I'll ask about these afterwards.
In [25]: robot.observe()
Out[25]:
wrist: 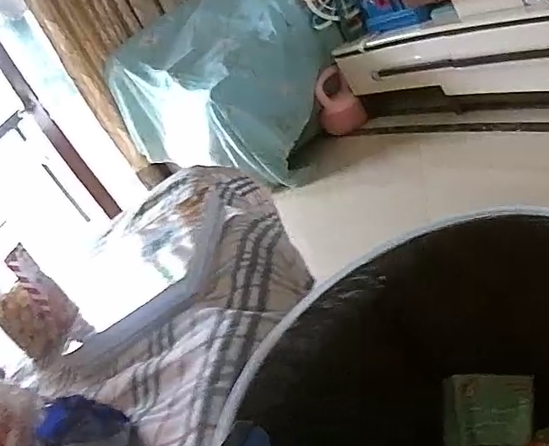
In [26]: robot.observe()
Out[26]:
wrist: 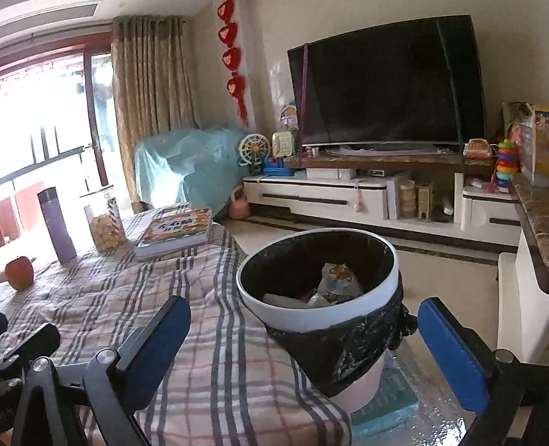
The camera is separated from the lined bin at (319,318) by 9.6 inches.
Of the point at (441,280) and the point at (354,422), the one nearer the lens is the point at (354,422).
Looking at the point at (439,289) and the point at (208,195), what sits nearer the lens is the point at (439,289).
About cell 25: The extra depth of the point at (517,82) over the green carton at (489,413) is 40.9 inches.
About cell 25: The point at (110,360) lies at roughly 16.9 inches from the camera.
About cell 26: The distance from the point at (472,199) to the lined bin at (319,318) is 45.7 inches.
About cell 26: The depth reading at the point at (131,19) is 76.8 inches.
